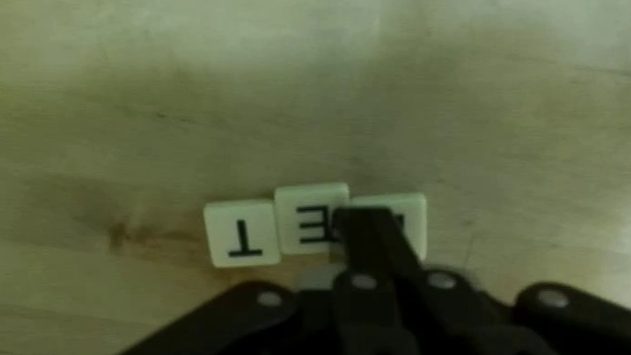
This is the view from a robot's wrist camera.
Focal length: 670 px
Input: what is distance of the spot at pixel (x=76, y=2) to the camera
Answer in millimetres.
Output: Seen from the camera, the spot at pixel (x=76, y=2) lies at a depth of 148 millimetres.
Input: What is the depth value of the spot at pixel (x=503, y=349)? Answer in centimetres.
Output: From the viewpoint of this photo, the spot at pixel (x=503, y=349) is 10.2 centimetres away.
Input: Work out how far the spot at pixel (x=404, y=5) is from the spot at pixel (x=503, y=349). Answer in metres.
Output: Going straight from the spot at pixel (x=404, y=5) to the spot at pixel (x=503, y=349) covers 0.081 metres.
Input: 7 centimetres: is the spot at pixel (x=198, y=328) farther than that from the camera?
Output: yes
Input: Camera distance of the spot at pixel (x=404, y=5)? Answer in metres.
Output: The camera sees the spot at pixel (x=404, y=5) at a depth of 0.152 metres.
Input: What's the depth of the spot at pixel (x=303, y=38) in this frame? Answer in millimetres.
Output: The spot at pixel (x=303, y=38) lies at roughly 155 millimetres from the camera.
